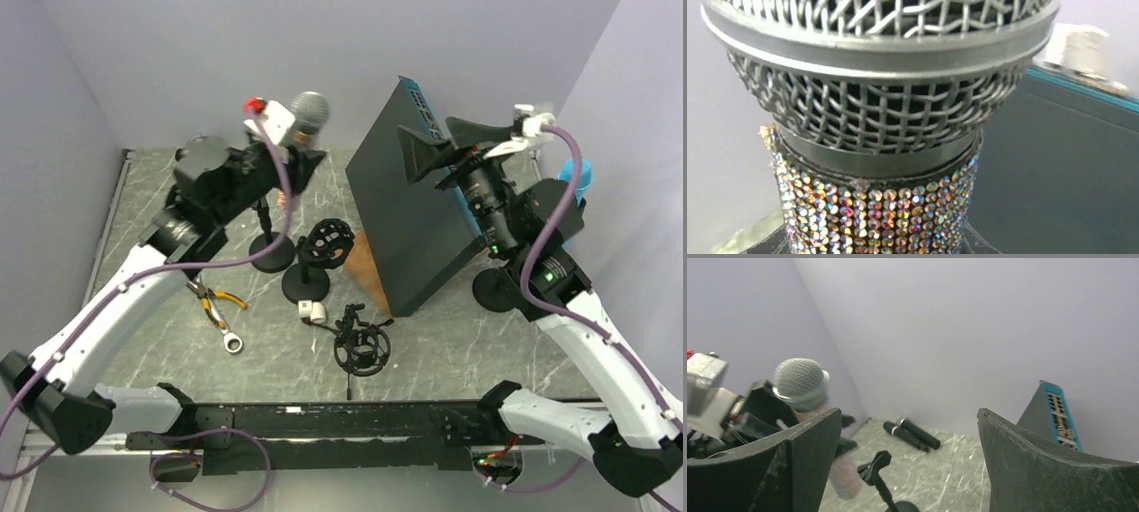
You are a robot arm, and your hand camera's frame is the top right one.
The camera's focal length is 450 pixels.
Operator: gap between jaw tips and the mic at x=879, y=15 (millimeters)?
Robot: 100 millimeters
